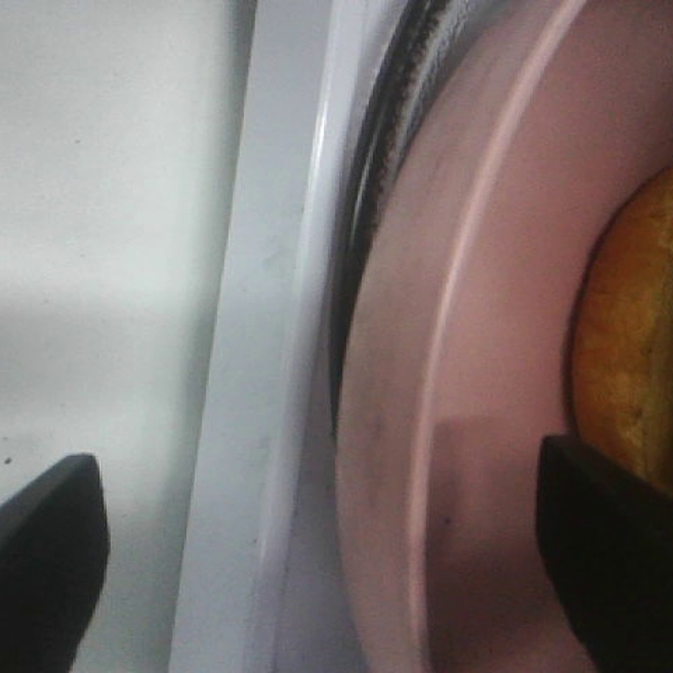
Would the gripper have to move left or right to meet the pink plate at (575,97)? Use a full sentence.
The pink plate at (575,97) lies to the gripper's right.
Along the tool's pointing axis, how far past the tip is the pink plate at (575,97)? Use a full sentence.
For the fingertips to be even with the pink plate at (575,97), the arm must advance 6.3 cm.
